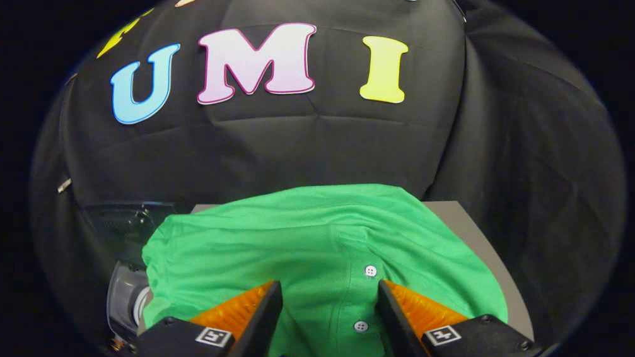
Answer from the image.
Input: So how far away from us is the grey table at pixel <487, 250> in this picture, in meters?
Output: 0.18 m
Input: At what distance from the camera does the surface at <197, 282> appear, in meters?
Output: 0.14 m
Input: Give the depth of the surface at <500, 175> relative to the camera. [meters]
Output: 0.52 m
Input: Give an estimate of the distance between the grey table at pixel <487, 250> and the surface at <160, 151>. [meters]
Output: 0.88 m
